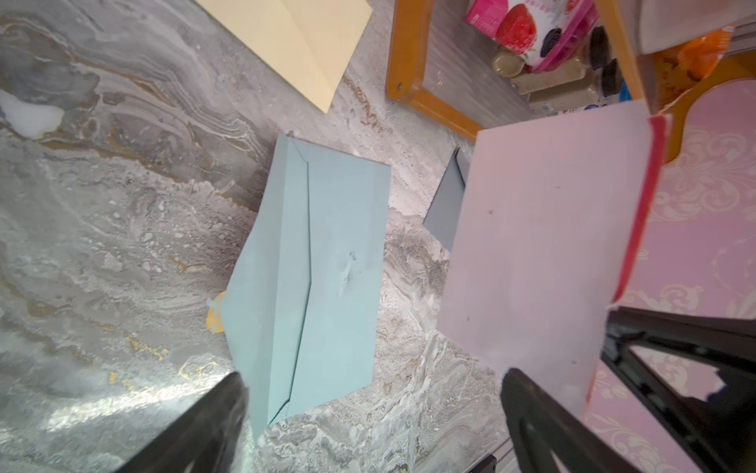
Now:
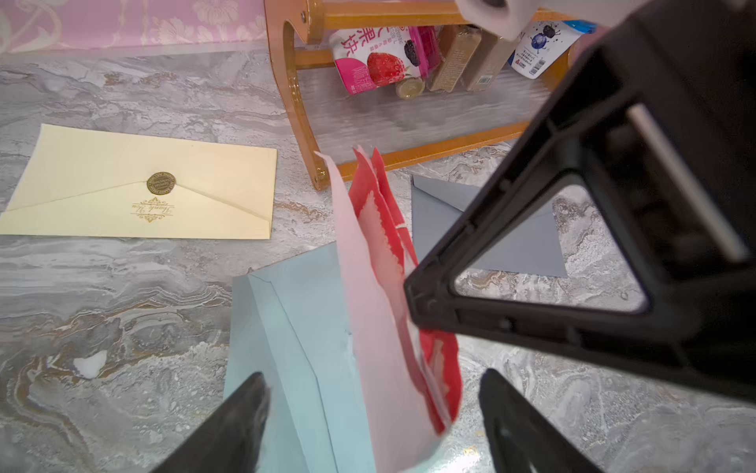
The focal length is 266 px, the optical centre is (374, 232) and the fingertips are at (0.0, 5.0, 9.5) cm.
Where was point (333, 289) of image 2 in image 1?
[359, 209]
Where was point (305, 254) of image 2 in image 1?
[350, 156]
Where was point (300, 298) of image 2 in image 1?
[327, 198]
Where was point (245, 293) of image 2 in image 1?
[281, 160]
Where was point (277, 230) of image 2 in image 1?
[334, 109]
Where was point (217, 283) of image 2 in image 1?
[250, 123]
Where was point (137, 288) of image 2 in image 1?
[139, 52]
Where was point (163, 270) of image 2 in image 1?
[187, 54]
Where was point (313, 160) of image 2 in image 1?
[414, 66]
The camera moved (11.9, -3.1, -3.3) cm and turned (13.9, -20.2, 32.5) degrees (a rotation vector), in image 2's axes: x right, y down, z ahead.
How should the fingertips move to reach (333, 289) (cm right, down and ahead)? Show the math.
In image 1: (359, 209)
Lens distortion: small
Without the rotation = (359, 209) rotated by (-13.9, 20.2, -32.5) degrees = (459, 256)
Disparity in x = 459 - 333 = 126 px
Pixels from centre = 459 - 374 = 85 px
Depth = (focal length × move right - pixels from centre × move ahead) / disparity = (266 × 11.9 - 85 × (-3.3)) / 126 = (3165.4 - (-280.5)) / 126 = 3445.9 / 126 = 27.3 cm
Right of the camera ≈ -4.3 cm
Down from the camera ≈ 5.6 cm
Offset = (right, down, depth) - fingertips = (-4.3, 5.6, 27.3) - (0.0, 5.0, 9.5) = (-4.3, 0.6, 17.8) cm
Would closing now pinch that exact spot? no
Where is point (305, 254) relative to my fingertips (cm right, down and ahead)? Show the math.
In image 1: (350, 156)
Lens distortion: small
Without the rotation = (350, 156) rotated by (-13.9, 20.2, -32.5) degrees = (421, 217)
Disparity in x = 421 - 305 = 116 px
Pixels from centre = 421 - 374 = 47 px
Depth = (focal length × move right - pixels from centre × move ahead) / disparity = (266 × 11.9 - 47 × (-3.3)) / 116 = (3165.4 - (-155.1)) / 116 = 3320.5 / 116 = 28.6 cm
Right of the camera ≈ -7.5 cm
Down from the camera ≈ 2.2 cm
Offset = (right, down, depth) - fingertips = (-7.5, 2.2, 28.6) - (0.0, 5.0, 9.5) = (-7.5, -2.8, 19.1) cm
Would closing now pinch that exact spot? no
